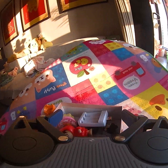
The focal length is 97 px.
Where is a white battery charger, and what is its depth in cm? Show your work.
Pixel: (94, 118)
Opposite edges: (78, 120), (107, 118)
Apparent size = √((107 - 78)² + (120 - 118)²) = 29 px
Actual size ≈ 7.8 cm
Distance = focal length · actual size / apparent size = 97 · 7.8 / 29 = 26.1 cm
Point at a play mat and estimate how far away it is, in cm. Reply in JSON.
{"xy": [116, 80], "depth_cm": 44.6}
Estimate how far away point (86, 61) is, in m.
0.522
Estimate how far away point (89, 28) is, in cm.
118.9
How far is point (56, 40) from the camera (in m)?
1.350
